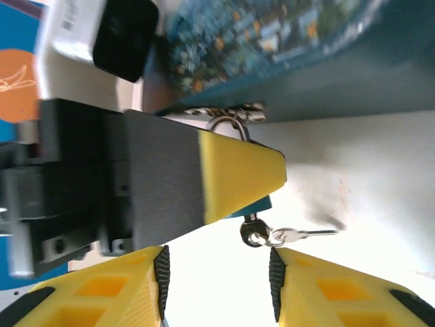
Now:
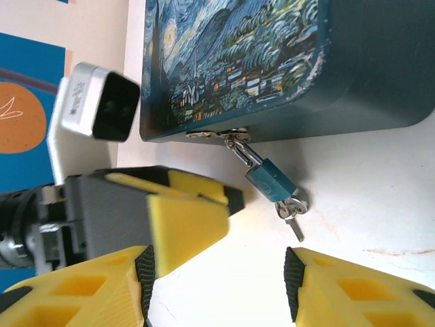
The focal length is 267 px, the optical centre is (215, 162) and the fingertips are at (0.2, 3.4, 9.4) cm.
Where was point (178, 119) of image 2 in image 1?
[176, 90]
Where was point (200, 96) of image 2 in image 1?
[202, 59]
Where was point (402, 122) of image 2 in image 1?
out of view
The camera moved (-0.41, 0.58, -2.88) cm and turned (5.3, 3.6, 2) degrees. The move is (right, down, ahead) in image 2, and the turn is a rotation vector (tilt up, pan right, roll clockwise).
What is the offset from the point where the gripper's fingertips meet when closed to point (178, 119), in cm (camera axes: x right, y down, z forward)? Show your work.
Match in image 1: (176, 90)
Lens distortion: small
With the camera's turn undone = (176, 90) rotated by (-5.3, -3.6, -2) degrees = (158, 117)
Parallax in x = 158 − 178 = -20 px
Pixels from centre = 158 − 215 = -57 px
Depth = (focal length × move right − pixels from centre × move ahead) / parallax = (267 × (-0.41) − (-57) × (-2.88)) / (-20) = (-109.47 − 164.16) / (-20) = -273.63 / (-20) = 13.7 cm
Right of the camera = (x − centre x) × depth / focal length = (178 − 215) × 13.7 / 267 = -1.9 cm
Down from the camera = (y − centre y) × depth / focal length = (119 − 162) × 13.7 / 267 = -2.2 cm
Offset = (right, down, depth) − fingertips = (-1.9, -2.2, 13.7) − (0.2, 3.4, 9.4) = (-2.1, -5.6, 4.3) cm
Between the fingers? no
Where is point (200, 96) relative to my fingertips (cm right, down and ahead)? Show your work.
Match in image 1: (202, 59)
Lens distortion: small
With the camera's turn undone = (202, 59) rotated by (-5.3, -3.6, -2) degrees = (183, 87)
Parallax in x = 183 − 200 = -17 px
Pixels from centre = 183 − 215 = -32 px
Depth = (focal length × move right − pixels from centre × move ahead) / parallax = (267 × (-0.41) − (-32) × (-2.88)) / (-17) = (-109.47 − 92.16) / (-17) = -201.63 / (-17) = 11.9 cm
Right of the camera = (x − centre x) × depth / focal length = (200 − 215) × 11.9 / 267 = -0.7 cm
Down from the camera = (y − centre y) × depth / focal length = (96 − 162) × 11.9 / 267 = -2.9 cm
Offset = (right, down, depth) − fingertips = (-0.7, -2.9, 11.9) − (0.2, 3.4, 9.4) = (-0.9, -6.3, 2.5) cm
Between the fingers? no
